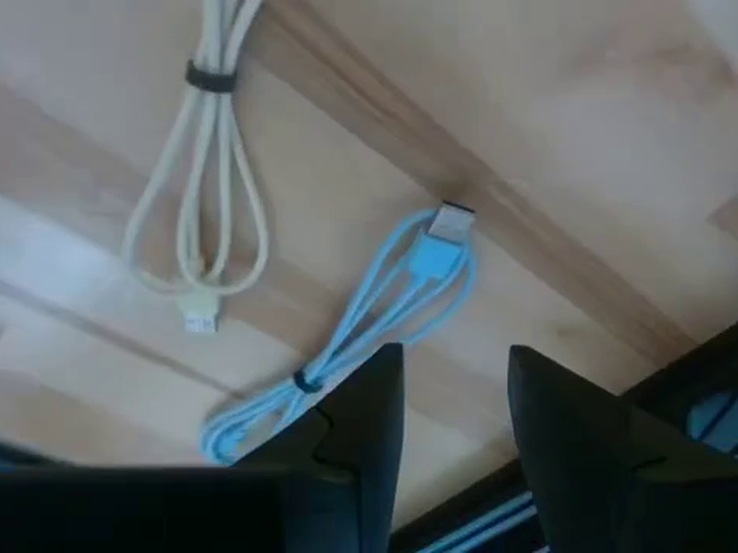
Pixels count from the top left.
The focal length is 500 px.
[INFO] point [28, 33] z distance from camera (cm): 13.6
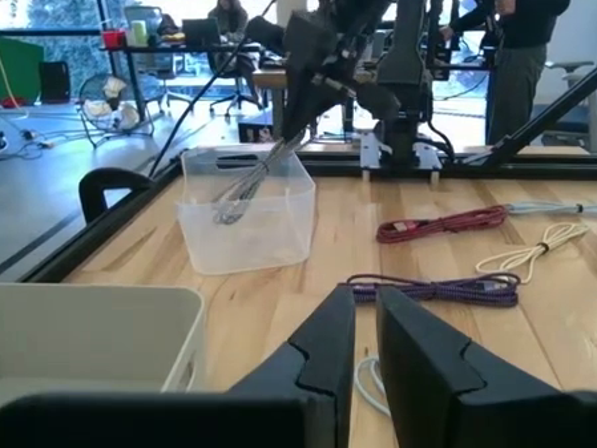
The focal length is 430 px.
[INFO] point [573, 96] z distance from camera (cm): 59.6
